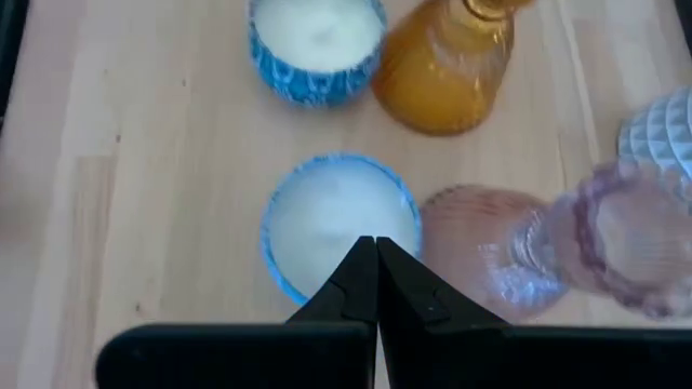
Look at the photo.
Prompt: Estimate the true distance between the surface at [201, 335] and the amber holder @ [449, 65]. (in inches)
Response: 6.0

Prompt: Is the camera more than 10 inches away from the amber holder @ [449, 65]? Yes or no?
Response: no

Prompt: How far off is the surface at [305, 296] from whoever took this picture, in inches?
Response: 4.6

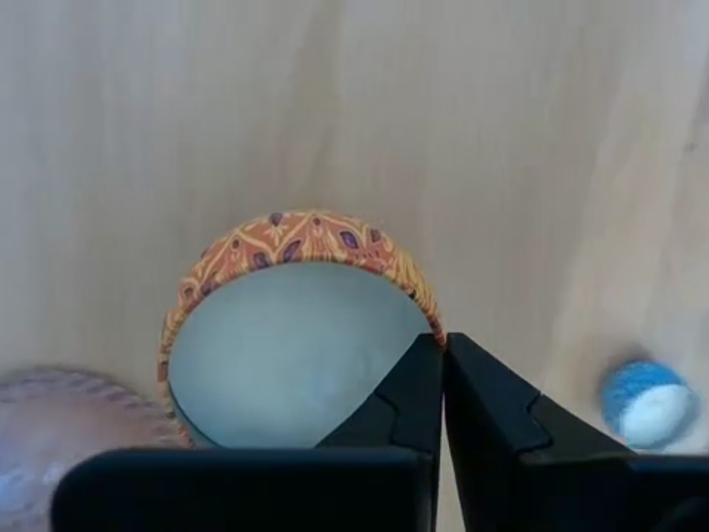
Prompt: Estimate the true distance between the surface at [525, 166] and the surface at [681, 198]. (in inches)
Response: 4.4

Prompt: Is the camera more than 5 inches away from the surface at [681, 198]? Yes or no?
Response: yes

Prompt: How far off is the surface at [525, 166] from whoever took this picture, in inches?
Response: 10.9

